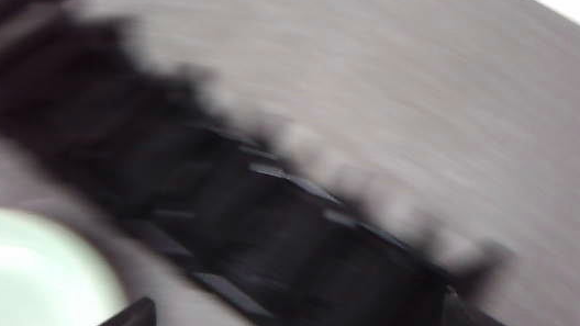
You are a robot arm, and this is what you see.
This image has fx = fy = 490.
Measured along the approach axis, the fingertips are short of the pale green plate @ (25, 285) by 0.18 metres.
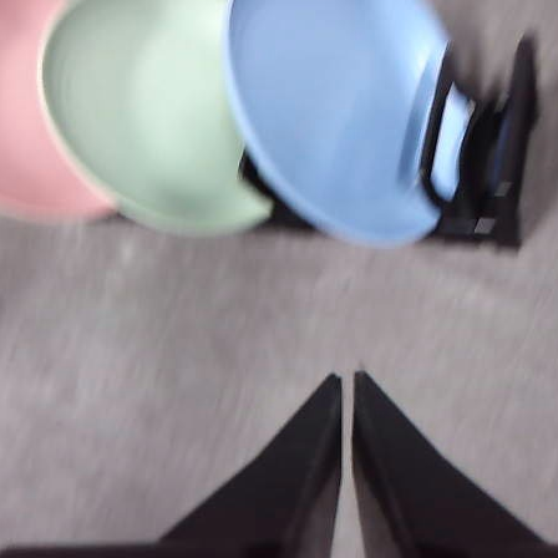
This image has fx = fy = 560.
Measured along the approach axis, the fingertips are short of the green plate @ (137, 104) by 0.31 metres.
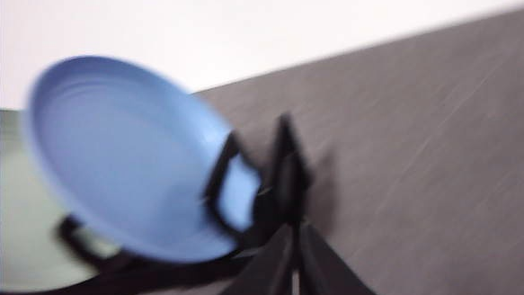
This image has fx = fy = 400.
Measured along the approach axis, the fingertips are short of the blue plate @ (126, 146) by 0.22 metres.
